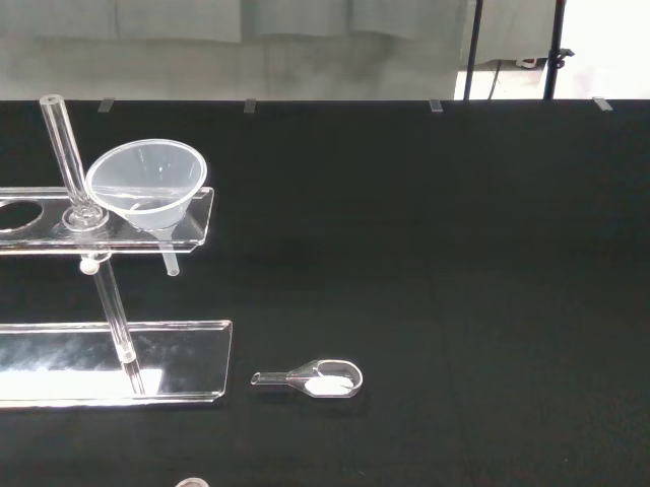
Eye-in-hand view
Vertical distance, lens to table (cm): 49.6
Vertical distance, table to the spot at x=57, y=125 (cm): 26.6
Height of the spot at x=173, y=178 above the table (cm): 20.0
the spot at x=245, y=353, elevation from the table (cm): 0.0
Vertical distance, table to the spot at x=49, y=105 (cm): 28.2
